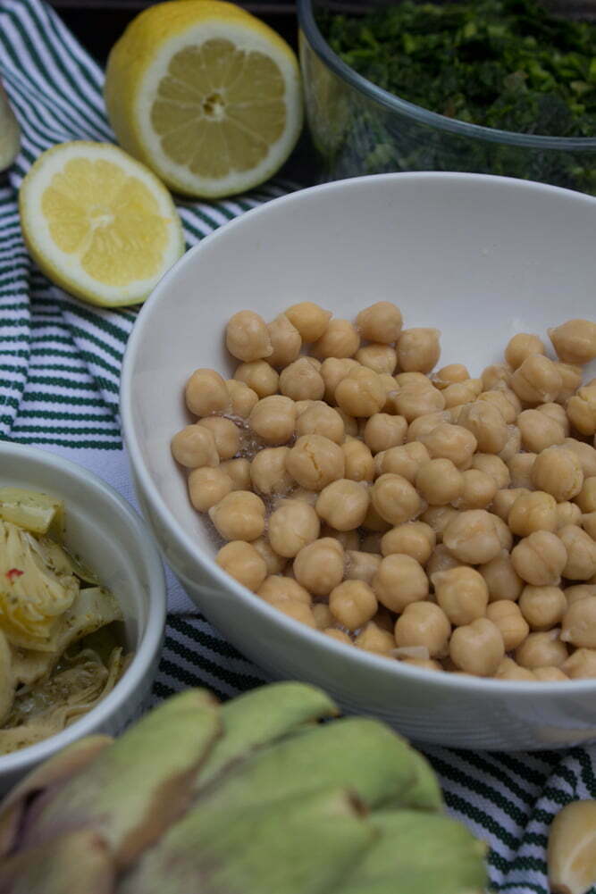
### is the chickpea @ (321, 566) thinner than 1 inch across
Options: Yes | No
Yes

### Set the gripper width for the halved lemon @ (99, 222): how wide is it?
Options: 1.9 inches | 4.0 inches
1.9 inches

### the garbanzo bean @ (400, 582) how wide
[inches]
0.5 inches

